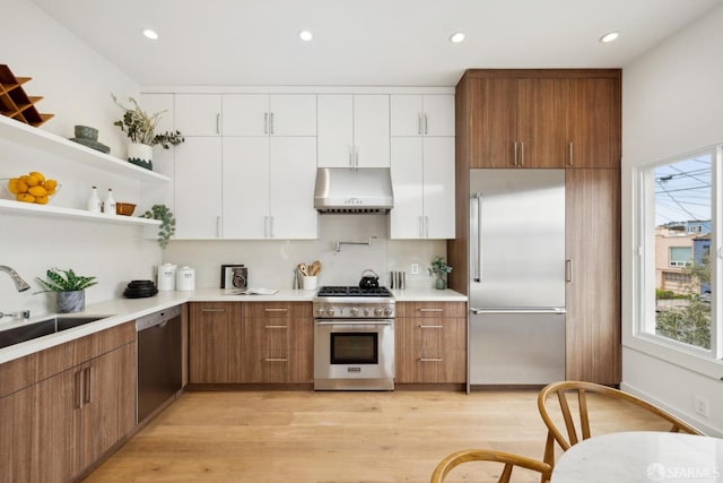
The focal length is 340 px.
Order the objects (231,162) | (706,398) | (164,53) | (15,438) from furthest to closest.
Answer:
(231,162) > (164,53) > (706,398) > (15,438)

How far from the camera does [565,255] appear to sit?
3.03 m

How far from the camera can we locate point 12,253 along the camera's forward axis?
207 cm

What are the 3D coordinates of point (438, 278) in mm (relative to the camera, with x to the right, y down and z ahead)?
(816, 393, 3547)

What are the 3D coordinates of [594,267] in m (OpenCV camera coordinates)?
(2.11, 0.23, 3.04)

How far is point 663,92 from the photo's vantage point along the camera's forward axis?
8.61 ft

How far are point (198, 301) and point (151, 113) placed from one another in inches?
75.7

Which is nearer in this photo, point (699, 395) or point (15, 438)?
point (15, 438)

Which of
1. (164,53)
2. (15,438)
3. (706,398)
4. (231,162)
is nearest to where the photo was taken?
(15,438)

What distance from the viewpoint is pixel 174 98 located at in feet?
10.9

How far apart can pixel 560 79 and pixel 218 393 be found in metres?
4.20

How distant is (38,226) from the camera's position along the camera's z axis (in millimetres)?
2234

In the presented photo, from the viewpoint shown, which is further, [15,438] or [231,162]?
[231,162]

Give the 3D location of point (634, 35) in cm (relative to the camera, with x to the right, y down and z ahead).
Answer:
(207, -156, 255)

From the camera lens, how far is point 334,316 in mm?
3023

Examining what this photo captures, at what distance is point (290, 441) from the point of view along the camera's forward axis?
2322 mm

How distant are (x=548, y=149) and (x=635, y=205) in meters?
0.86

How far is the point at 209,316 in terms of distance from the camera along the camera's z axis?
302 cm

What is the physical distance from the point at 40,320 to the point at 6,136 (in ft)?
3.64

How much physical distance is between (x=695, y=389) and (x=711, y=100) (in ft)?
6.54

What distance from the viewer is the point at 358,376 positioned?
3.04 metres

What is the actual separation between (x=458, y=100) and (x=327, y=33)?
1.45 m

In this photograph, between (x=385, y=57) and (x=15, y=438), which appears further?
(x=385, y=57)
